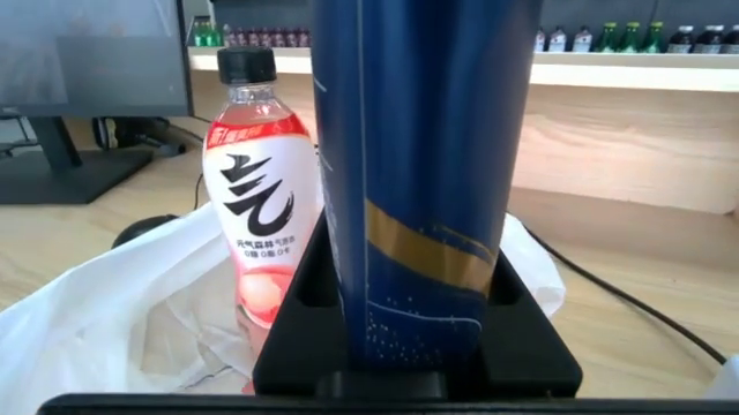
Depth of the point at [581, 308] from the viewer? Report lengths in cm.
Maybe 29.8 cm.
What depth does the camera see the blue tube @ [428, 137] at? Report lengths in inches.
The depth is 1.9 in.
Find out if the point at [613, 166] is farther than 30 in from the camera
no
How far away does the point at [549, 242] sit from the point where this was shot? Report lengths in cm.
It's 38.0 cm away.
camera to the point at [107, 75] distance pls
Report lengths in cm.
Somewhere near 46.3 cm.
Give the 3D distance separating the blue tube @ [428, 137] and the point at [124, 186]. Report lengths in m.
Approximately 0.594 m.
